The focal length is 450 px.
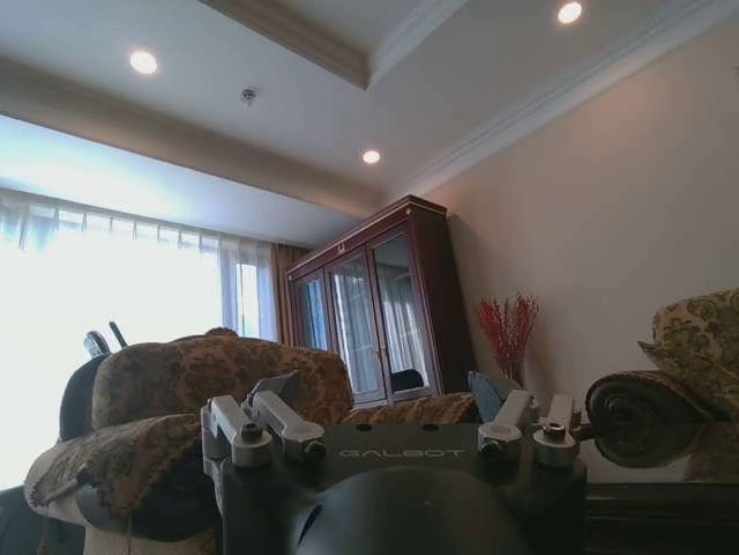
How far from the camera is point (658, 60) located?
2425 mm

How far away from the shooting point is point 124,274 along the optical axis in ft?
10.64

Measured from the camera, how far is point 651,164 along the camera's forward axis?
2.39 m

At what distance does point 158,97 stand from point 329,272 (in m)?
1.75

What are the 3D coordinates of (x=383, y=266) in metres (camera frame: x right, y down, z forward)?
(0.148, -0.103, 3.271)

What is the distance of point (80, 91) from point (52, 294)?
4.227ft

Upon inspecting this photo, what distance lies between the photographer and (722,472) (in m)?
0.48

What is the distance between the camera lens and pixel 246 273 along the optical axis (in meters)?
3.94

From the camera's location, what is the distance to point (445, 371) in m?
2.79

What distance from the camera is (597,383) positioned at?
1.63m

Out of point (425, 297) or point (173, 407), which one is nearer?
point (173, 407)

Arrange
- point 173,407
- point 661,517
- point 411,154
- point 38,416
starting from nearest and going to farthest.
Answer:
point 661,517, point 173,407, point 38,416, point 411,154

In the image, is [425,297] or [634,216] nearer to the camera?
[634,216]

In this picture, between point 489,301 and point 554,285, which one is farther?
point 489,301

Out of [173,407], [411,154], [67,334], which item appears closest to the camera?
[173,407]

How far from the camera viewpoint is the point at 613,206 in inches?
98.73

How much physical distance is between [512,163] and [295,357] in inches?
81.49

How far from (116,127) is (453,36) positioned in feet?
6.45

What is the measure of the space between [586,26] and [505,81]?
505 mm

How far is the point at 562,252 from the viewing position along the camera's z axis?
105.90 inches

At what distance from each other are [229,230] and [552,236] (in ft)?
8.28

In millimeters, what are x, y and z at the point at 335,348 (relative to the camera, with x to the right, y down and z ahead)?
(-214, 519, 3467)

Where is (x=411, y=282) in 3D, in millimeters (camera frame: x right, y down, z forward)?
(324, 13, 3046)
